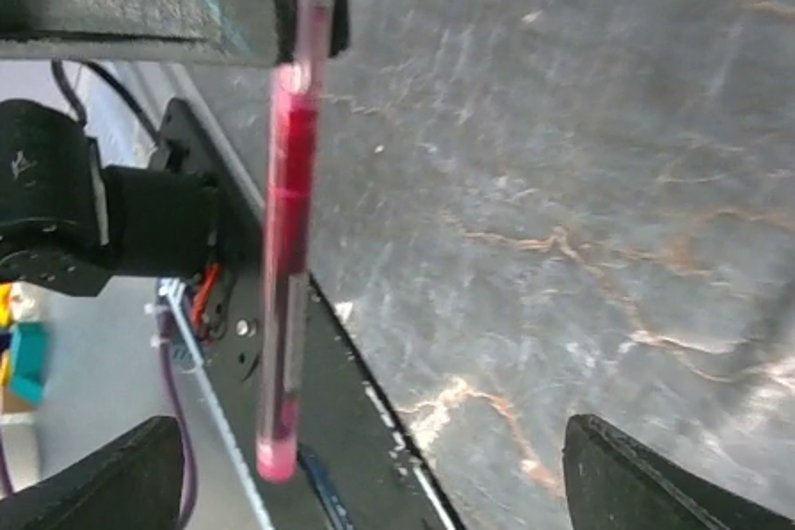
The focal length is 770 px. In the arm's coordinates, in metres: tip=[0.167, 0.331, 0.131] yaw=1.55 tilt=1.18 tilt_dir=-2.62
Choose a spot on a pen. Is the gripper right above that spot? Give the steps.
Pen: pixel (285, 269)
Spot straight below the gripper: (702, 406)
Gap right in the image ≈ -0.018 m
Gap up in the image ≈ 0.032 m
Image right, in the arm's axes = (cos(yaw), sin(yaw)) = (cos(1.55), sin(1.55)) = (0.021, 1.000)
Image up, in the arm's axes = (-sin(yaw), cos(yaw)) = (-1.000, 0.021)
Move = gap right * image right + gap up * image up = -0.018 * (0.021, 1.000) + 0.032 * (-1.000, 0.021) = (-0.032, -0.017) m
New position = tip + move = (0.167, 0.331) + (-0.032, -0.017) = (0.135, 0.314) m
Distance to move = sqrt((-0.032)^2 + (-0.017)^2) = 0.036 m
Lined up (within 0.02 m)? 0.036 >= 0.02, so no
